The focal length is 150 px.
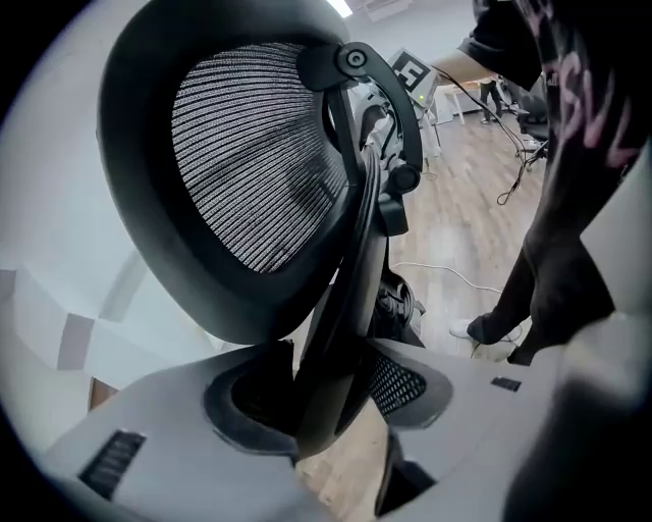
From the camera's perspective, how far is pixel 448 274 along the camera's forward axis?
3.031 ft

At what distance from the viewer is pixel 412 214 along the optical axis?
145.0 centimetres

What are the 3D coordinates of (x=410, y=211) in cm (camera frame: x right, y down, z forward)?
(89.1, -52.8, 149.2)

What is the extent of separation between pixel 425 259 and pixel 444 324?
525 mm

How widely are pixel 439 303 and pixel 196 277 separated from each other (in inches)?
45.95

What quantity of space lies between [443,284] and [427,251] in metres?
0.327

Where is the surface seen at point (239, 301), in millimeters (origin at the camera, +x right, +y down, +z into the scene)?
(-50, 23, 80)

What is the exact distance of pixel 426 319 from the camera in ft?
2.810

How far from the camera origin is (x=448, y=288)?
0.877 metres

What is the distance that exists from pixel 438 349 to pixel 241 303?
107.0 cm

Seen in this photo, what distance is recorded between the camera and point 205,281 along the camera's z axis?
0.229 ft

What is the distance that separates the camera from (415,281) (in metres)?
1.051

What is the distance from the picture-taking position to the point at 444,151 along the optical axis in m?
1.747

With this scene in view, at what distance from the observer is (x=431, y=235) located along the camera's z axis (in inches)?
46.62

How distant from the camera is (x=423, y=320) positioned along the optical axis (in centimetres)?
86.3

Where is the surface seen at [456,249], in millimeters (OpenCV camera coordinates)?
(1003, -88, 979)

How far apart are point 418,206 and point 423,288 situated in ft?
3.140
